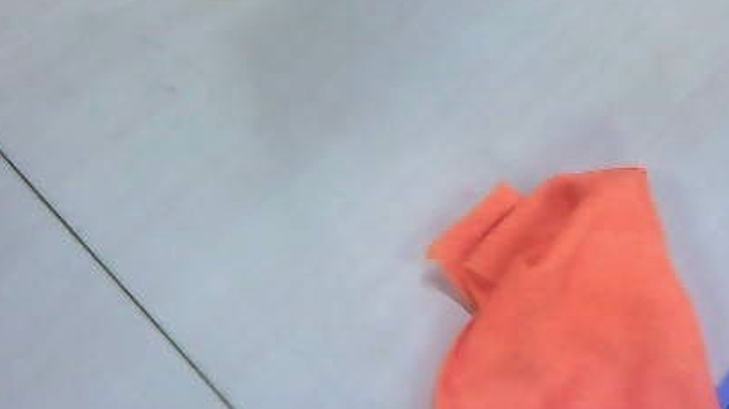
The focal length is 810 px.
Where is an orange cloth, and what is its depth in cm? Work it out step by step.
Pixel: (576, 383)
Endpoints: (441, 378), (701, 340)
Size in the image = sqrt((701 - 441)^2 + (378 - 340)^2) = 263 px
Real size ≈ 14.4 cm
Distance from the camera = focal length * real size / size in the image = 810 * 14.4 / 263 = 44.3 cm
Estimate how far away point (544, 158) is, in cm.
52.2
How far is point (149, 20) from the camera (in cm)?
54.9
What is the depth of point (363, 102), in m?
0.53
